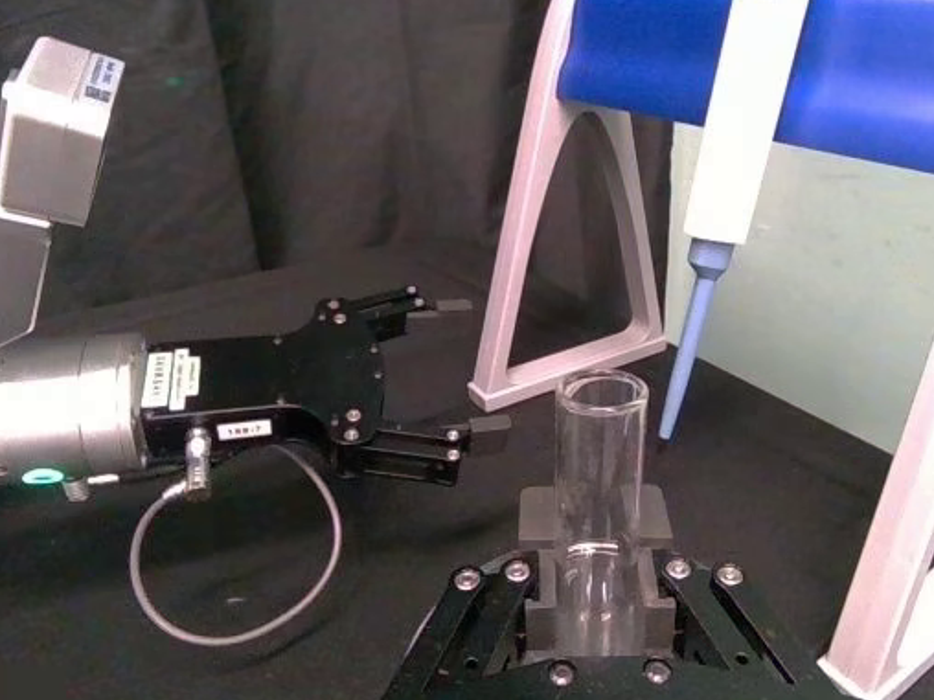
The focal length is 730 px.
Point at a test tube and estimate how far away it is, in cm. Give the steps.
Position in the image: (596, 520)
Edge pixels: (558, 512), (638, 512)
Size in the image = 638 - 558 = 80 px
Physical size: about 1.6 cm
Depth = focal length * physical size / size in the image = 730 * 1.6 / 80 = 14.6 cm
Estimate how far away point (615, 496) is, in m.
0.14
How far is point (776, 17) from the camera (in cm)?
28.8
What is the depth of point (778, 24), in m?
0.29
